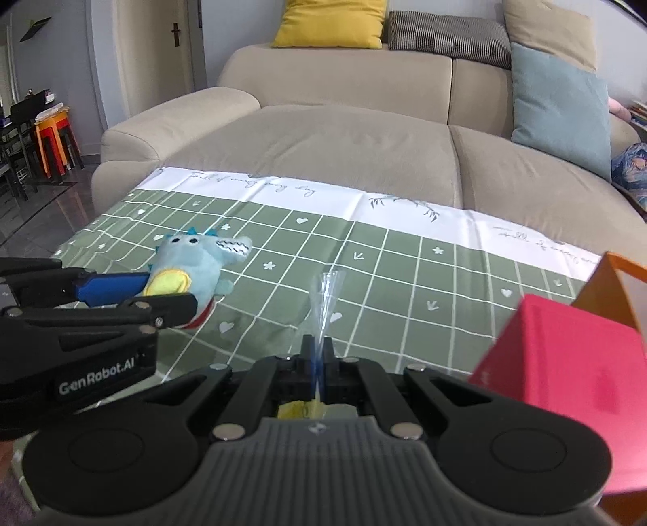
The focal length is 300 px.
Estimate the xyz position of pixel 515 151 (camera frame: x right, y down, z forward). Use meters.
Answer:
(0.534, -0.328, 0.648)

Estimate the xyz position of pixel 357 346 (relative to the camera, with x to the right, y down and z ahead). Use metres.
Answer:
(0.034, 0.065, 0.258)

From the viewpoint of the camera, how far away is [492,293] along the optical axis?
0.303 metres

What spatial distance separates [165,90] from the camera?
2.054 meters

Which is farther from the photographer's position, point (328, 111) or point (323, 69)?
point (323, 69)

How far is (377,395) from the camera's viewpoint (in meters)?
0.070

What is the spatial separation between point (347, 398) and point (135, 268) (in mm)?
350

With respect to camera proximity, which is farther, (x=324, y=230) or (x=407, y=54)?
(x=407, y=54)

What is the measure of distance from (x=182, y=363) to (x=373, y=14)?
1.250 m

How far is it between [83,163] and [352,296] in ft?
8.997

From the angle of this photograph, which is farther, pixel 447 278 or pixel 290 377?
pixel 447 278

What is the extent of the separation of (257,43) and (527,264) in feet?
4.601

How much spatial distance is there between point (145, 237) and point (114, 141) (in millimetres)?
560

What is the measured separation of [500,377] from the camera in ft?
0.469

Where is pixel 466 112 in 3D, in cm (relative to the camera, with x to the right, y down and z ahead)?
(51.1, -55.7, 85.7)

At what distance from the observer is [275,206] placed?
0.434 meters

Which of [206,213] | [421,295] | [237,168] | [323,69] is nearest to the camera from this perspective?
[421,295]

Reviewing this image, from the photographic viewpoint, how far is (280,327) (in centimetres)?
27.5

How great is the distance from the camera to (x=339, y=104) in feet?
3.207

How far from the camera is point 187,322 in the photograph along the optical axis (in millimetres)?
147

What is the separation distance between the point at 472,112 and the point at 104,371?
1140 millimetres

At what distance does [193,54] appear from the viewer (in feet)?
6.775

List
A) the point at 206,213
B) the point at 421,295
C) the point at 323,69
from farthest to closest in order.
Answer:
the point at 323,69, the point at 206,213, the point at 421,295
